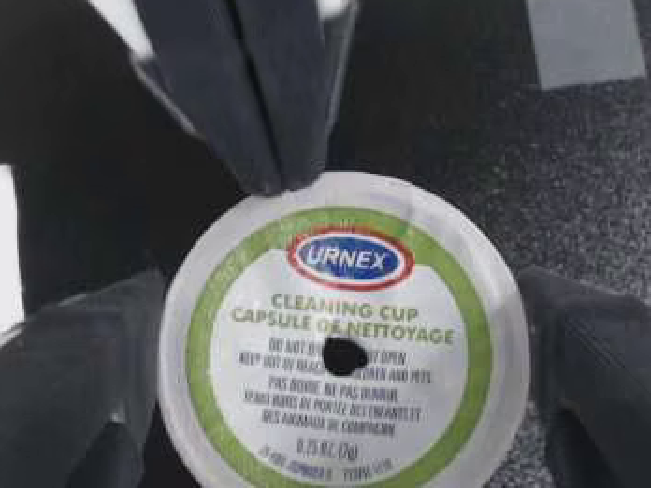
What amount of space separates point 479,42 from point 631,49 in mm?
27

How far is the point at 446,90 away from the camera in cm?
21.2

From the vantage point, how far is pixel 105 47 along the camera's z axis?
216 mm

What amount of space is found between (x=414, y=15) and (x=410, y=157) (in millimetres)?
27

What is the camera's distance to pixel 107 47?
0.709ft

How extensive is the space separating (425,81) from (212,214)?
0.146ft

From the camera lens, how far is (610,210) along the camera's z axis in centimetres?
20.6

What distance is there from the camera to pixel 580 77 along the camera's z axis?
0.694 ft

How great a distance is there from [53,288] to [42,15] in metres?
0.051

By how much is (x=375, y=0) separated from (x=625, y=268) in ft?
0.215

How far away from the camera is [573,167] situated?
208 millimetres

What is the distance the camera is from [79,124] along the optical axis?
21.3cm

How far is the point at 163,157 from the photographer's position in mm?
211

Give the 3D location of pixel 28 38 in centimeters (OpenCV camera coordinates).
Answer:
(-5.3, -3.7, 21.7)

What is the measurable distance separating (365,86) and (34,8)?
62 mm

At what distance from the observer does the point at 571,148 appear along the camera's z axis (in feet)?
0.686

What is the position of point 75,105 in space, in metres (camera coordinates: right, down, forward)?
(-0.044, -0.025, 0.214)

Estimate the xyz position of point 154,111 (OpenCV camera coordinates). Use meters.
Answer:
(-0.030, -0.024, 0.213)
